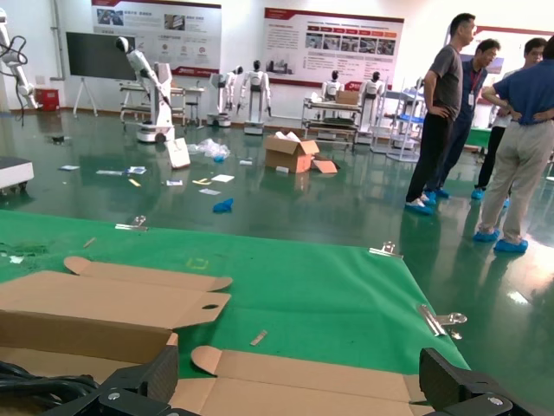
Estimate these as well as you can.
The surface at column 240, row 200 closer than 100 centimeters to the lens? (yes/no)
no
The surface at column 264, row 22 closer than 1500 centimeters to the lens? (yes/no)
yes
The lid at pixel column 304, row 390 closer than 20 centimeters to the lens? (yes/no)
no
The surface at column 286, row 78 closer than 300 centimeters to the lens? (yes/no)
no
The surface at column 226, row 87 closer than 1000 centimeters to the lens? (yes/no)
yes
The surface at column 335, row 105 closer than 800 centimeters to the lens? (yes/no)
yes
